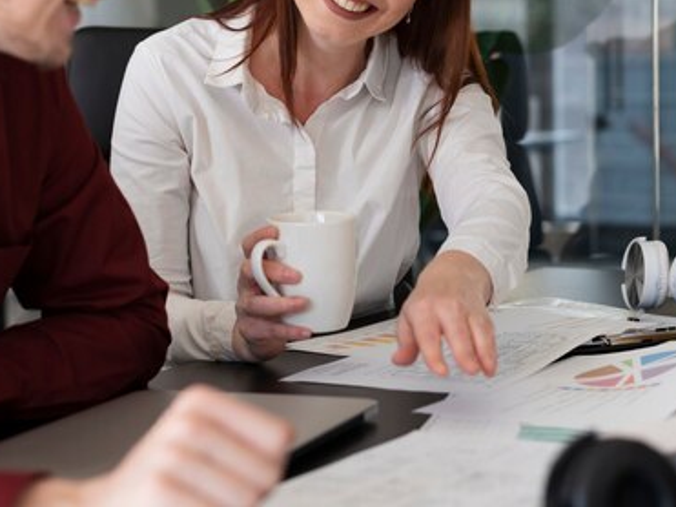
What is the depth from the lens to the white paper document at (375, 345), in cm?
134.4
